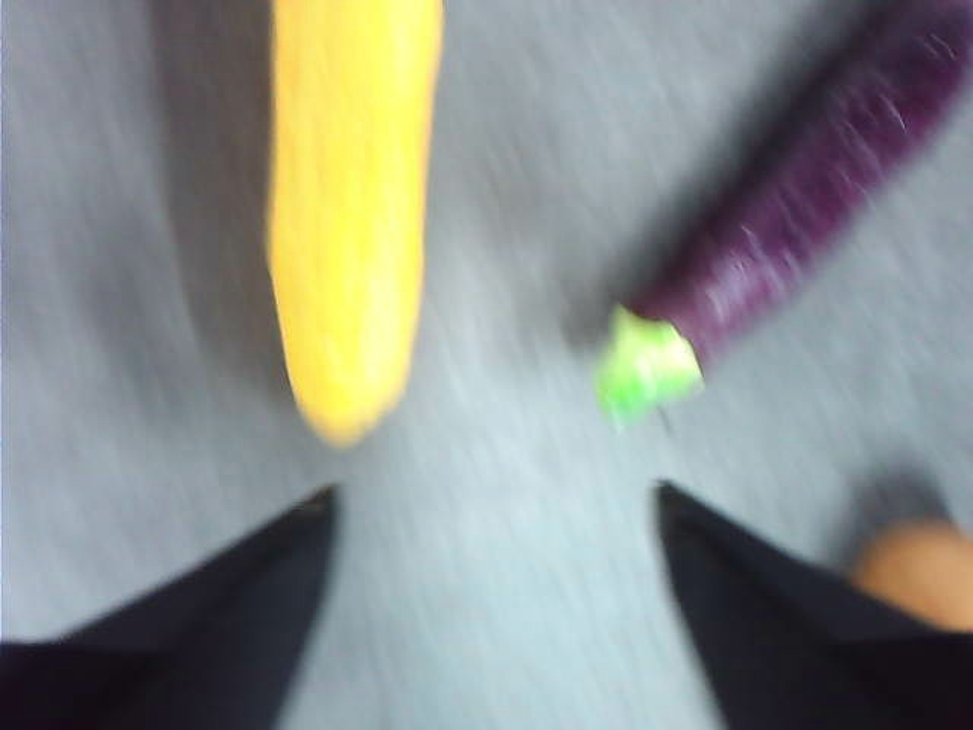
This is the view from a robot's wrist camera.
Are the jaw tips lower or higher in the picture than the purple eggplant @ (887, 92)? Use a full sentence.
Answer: In the picture, the jaw tips appear lower than the purple eggplant @ (887, 92).
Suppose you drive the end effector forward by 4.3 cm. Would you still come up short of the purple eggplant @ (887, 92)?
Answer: Yes
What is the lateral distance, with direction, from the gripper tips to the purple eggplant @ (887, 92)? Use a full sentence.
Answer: Lining my fingers up with the purple eggplant @ (887, 92) takes a sideways move of 12 cm right.
